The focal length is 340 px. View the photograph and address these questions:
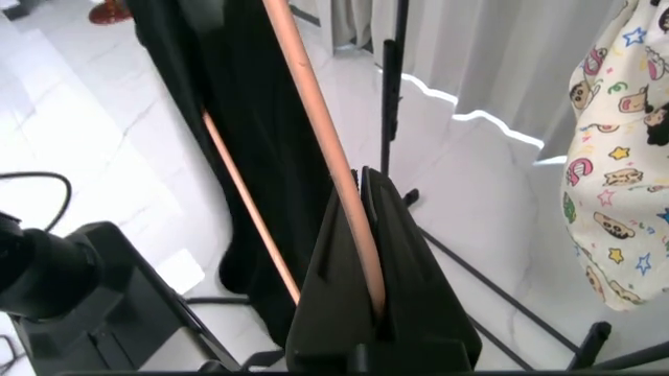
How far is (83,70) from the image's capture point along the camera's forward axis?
2068 mm

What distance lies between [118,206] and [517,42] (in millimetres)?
1751

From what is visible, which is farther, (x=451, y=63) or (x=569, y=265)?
(x=451, y=63)

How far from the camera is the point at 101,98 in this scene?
1888 millimetres

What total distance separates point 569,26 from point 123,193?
183.2 cm

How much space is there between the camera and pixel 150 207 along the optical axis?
1428mm

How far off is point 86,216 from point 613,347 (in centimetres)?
198.1

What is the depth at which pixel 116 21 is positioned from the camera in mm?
2344

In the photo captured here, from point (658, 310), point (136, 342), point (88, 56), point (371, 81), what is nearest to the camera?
point (136, 342)

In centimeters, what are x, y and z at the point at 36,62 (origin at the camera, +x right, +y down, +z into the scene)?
(-194.4, -82.7, 221.3)

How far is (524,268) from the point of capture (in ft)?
3.704

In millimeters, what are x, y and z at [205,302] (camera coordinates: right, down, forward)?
(-436, 404, 1176)

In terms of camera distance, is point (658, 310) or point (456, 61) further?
point (456, 61)

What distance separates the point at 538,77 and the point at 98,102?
2166 mm

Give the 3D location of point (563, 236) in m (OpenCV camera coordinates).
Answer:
(0.826, 0.175, 1.174)

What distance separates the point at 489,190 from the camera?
1.321 meters

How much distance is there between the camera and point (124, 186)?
151.3 cm

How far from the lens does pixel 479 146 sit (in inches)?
57.04

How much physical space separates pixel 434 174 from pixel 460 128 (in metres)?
0.293

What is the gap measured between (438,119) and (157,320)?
4.783 feet

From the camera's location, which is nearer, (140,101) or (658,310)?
(658,310)

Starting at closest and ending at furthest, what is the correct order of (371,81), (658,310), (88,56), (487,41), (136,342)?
(136,342), (658,310), (487,41), (371,81), (88,56)

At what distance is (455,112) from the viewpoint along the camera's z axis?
1574mm
